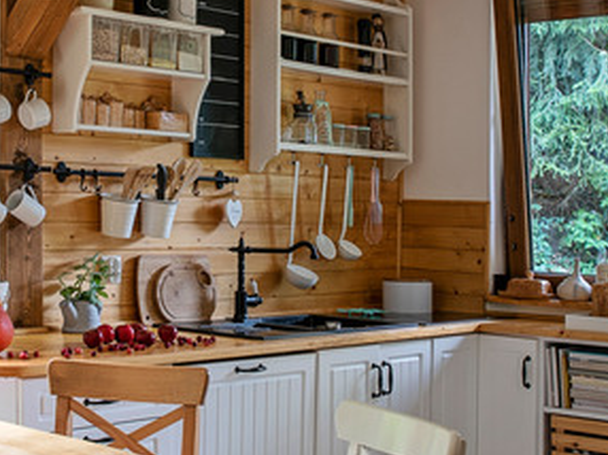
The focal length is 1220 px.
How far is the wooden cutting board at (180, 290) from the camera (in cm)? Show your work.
Opposite edges: (135, 290), (216, 290)
Actual span: about 29.3 cm
Span in pixels = 216 - 135 = 81 px
Distance from the camera = focal length * actual span / span in pixels = 1220 * 29.3 / 81 = 441.3 cm
